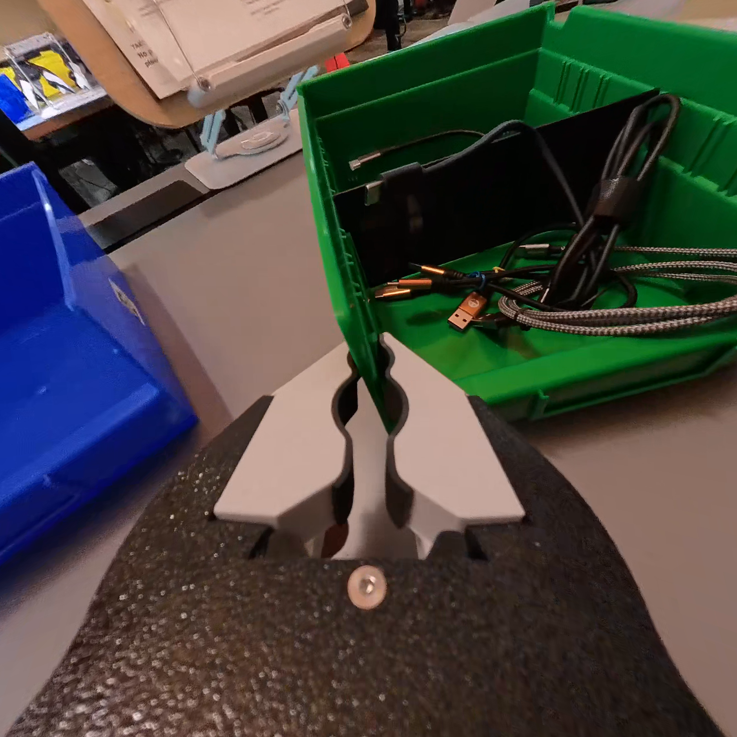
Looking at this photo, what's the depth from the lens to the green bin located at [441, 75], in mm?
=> 261mm
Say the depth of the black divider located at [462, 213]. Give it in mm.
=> 214mm
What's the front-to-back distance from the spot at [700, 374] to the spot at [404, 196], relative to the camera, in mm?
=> 55mm
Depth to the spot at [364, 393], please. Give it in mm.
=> 200mm
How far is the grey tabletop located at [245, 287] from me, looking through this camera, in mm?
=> 290mm
